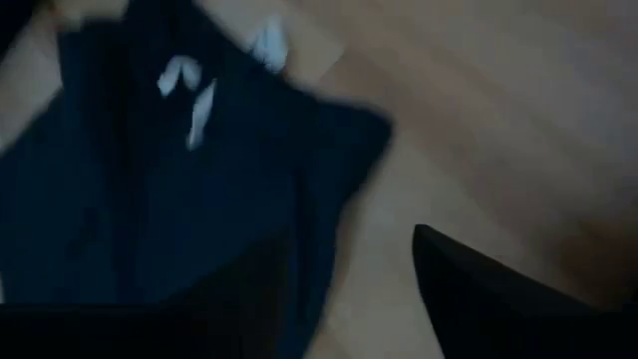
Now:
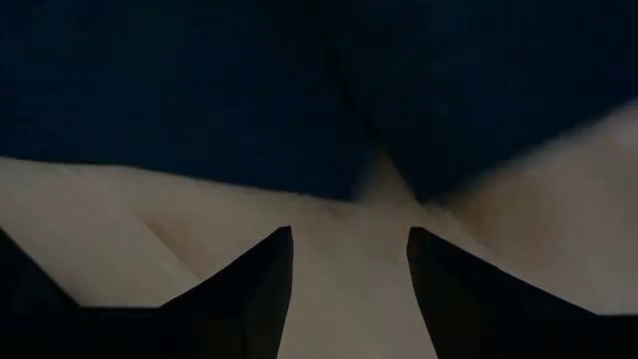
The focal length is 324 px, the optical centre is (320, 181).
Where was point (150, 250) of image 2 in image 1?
out of view
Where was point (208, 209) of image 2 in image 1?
out of view
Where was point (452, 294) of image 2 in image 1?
on the gripper
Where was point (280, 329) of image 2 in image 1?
on the gripper
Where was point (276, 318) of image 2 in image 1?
on the gripper
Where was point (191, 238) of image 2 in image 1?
out of view
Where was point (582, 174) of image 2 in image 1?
out of view
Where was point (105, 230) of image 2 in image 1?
out of view
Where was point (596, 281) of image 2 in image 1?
out of view
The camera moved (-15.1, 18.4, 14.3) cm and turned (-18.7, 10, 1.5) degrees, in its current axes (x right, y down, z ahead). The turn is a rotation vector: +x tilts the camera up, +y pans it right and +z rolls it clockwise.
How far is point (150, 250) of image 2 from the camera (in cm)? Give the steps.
Match in image 1: out of view, so can't triangulate
Depth ≈ 13.6 cm
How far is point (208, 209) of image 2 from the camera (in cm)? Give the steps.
Match in image 1: out of view, so can't triangulate
Depth ≈ 12.7 cm
